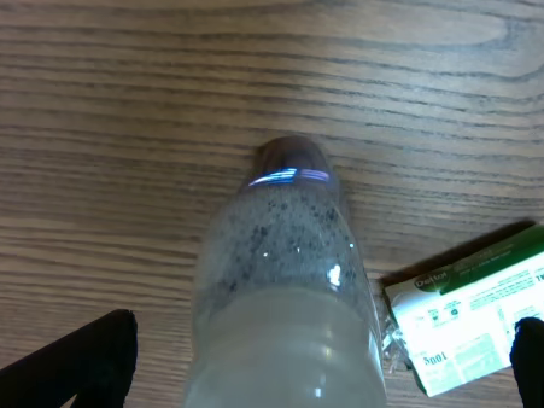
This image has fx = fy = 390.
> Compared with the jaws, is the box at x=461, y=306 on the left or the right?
The box at x=461, y=306? right.
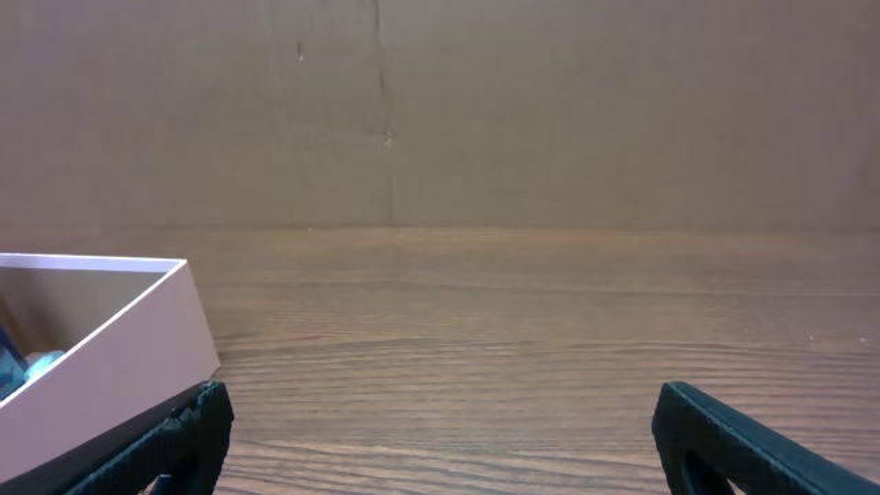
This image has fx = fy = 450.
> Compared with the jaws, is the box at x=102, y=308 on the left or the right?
The box at x=102, y=308? left.
